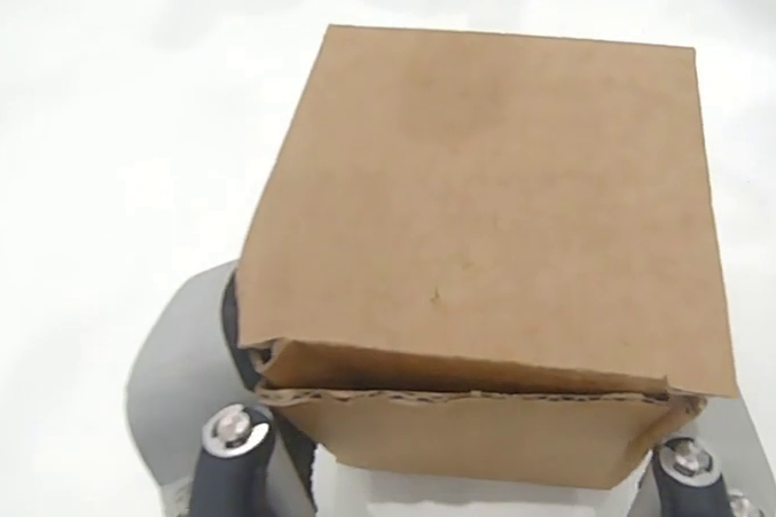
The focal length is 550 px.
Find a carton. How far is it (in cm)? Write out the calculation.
Position in the image: (492, 219)
Opposite edges: (245, 241), (722, 273)
Span in the image = sqrt((722 - 245)^2 + (273 - 241)^2) = 478 px
Real span: about 8.2 cm
Distance = focal length * real span / span in the image = 550 * 8.2 / 478 = 9.4 cm
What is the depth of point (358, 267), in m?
0.092
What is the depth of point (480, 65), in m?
0.117
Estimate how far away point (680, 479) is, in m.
0.086
